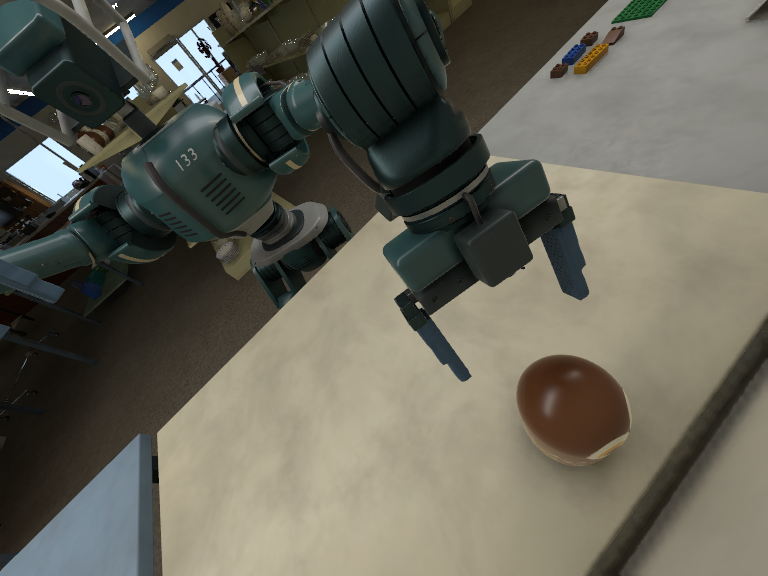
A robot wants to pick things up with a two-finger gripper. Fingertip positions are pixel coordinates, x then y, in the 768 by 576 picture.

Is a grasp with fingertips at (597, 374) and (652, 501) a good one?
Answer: No

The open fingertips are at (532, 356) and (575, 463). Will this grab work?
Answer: Yes

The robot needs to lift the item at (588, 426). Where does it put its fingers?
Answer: [[512, 401], [636, 407]]

